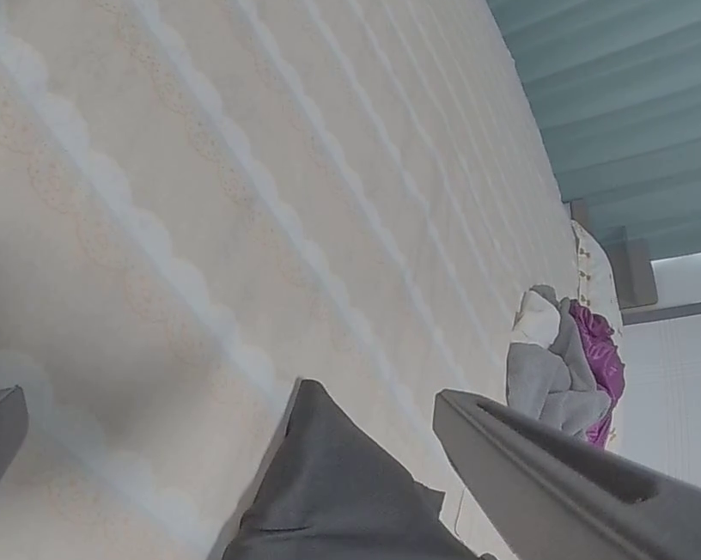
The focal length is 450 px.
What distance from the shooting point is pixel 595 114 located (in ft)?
4.862

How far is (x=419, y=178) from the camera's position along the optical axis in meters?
0.410

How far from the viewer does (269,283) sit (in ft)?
0.756

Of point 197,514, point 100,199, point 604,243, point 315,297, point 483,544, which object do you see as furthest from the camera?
point 604,243

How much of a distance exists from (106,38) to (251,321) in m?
0.150

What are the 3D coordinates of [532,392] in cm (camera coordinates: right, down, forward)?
(23.6, 14.8, 58.3)

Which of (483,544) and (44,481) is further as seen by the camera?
(483,544)

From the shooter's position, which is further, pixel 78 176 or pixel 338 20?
pixel 338 20

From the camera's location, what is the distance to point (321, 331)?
0.265 meters

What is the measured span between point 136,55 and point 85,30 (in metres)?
0.027

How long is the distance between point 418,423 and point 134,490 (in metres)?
0.250

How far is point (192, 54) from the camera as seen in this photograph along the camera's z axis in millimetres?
194

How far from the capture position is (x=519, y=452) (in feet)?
0.257

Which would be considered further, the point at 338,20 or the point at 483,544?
the point at 483,544

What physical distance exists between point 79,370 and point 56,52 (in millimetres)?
125

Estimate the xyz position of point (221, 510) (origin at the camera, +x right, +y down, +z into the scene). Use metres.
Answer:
(-0.053, 0.107, 0.192)

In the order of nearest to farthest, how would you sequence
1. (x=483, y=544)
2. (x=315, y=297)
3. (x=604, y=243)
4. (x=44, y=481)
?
1. (x=44, y=481)
2. (x=315, y=297)
3. (x=483, y=544)
4. (x=604, y=243)

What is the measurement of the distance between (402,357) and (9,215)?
0.935 feet

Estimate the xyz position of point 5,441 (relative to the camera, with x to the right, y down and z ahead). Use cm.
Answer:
(-7.2, 4.0, 7.8)

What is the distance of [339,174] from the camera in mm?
296

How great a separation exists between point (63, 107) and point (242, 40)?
12.6 centimetres

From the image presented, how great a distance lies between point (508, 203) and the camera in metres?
0.707

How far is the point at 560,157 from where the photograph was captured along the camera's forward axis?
5.450 ft
